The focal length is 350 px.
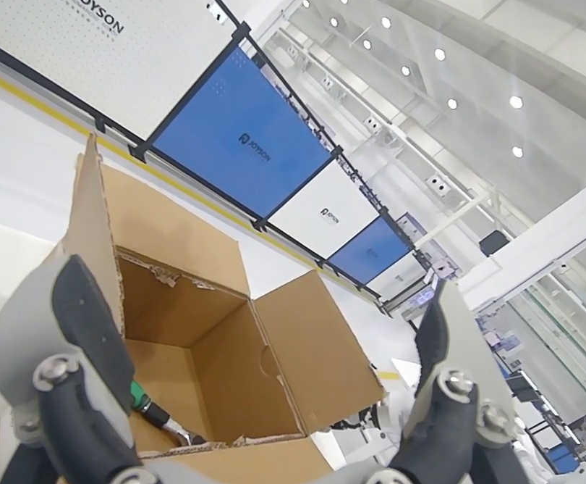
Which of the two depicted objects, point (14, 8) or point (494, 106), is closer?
point (14, 8)

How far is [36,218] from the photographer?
4.487 ft

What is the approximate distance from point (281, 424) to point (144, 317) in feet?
0.816

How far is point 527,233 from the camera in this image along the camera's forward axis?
627.9 cm

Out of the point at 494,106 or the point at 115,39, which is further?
the point at 494,106

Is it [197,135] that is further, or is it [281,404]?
[197,135]

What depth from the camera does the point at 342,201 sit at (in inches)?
160.78

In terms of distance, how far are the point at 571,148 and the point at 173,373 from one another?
7506mm

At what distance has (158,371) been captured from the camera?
1.675 ft

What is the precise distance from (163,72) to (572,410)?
9222 mm

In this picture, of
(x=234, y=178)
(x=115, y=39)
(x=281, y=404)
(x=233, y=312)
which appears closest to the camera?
(x=281, y=404)

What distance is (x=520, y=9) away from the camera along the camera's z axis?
17.770ft

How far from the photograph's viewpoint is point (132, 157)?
8.106 feet

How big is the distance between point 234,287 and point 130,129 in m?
2.343

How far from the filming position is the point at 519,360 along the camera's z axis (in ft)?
24.391

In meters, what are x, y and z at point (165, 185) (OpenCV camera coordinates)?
(-0.968, -0.433, 2.582)

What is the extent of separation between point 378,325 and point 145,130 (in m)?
4.132

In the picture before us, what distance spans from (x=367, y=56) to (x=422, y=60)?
1102 millimetres

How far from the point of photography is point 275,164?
327.5cm

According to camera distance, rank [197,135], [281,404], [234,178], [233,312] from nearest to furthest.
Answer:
1. [281,404]
2. [233,312]
3. [197,135]
4. [234,178]

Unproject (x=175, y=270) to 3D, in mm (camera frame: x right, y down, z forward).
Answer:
(-157, 38, 451)

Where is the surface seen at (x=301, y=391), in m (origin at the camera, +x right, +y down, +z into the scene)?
(0.013, 0.209, 0.472)

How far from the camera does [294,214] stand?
3.899 metres
